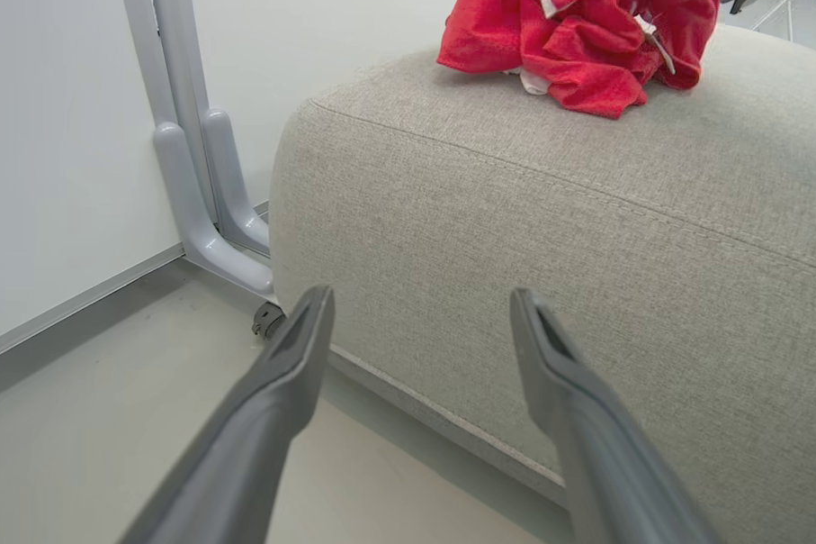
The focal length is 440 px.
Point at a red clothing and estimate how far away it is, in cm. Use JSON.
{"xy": [579, 31], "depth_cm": 27.7}
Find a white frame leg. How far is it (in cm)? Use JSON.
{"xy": [192, 148], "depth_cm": 55.1}
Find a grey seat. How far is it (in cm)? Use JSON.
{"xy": [642, 264], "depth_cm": 24.0}
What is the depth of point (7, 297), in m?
0.43
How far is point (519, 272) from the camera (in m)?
0.27
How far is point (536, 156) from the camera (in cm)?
27.3
